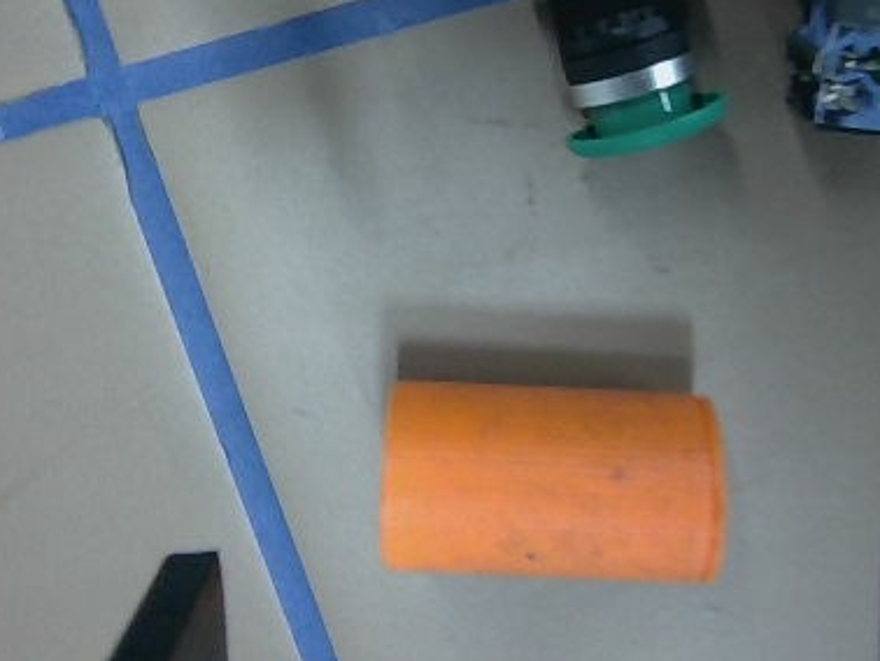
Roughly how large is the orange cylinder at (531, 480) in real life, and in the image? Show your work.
True span ≈ 7.9 cm
Edges: (385, 474), (725, 489)
Span in pixels = √((725 - 385)² + (489 - 474)²) = 340 px
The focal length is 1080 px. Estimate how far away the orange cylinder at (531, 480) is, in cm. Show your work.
Depth = focal length × true span / span in pixels = 1080 × 7.9 / 340 = 25.1 cm
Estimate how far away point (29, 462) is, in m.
0.298
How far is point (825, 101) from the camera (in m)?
0.242
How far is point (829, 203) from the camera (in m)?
0.275
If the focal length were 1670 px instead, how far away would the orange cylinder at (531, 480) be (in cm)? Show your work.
Depth = focal length × true span / span in pixels = 1670 × 7.9 / 340 = 38.8 cm
